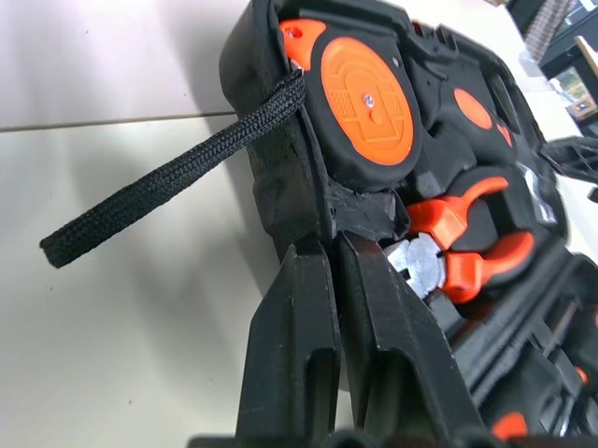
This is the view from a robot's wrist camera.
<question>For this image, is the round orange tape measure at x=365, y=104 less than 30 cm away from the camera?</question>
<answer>yes</answer>
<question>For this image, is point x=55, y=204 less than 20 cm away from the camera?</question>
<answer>yes</answer>
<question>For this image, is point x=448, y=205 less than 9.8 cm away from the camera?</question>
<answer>no</answer>
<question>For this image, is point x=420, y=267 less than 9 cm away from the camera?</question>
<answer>no</answer>
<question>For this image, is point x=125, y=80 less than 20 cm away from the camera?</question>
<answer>yes</answer>
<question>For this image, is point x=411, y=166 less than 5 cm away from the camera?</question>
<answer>no</answer>
